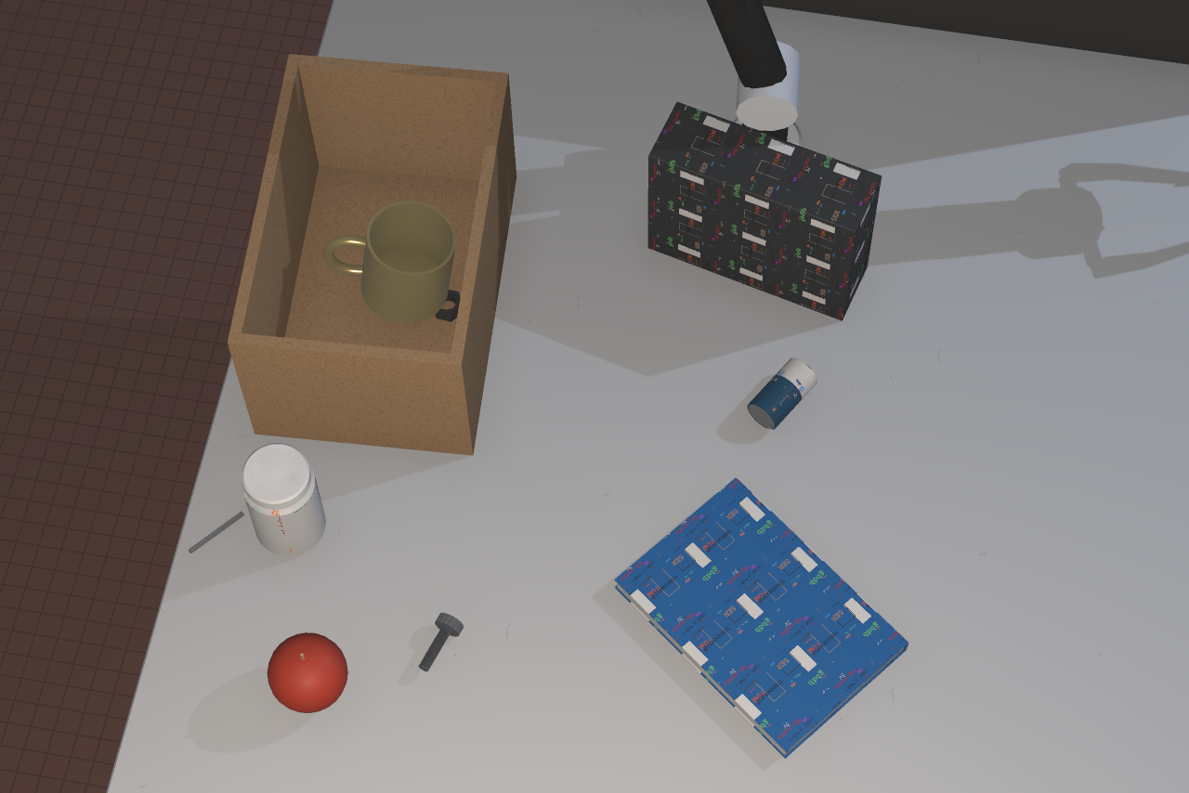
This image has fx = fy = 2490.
The depth of the mug at [402, 261] is 2.31 m.
Relative to the camera, the box at [761, 210] sits at a depth of 2.20 m.
The real-world distance between the box at [761, 210] and the mug at [402, 261] is approximately 0.35 m.
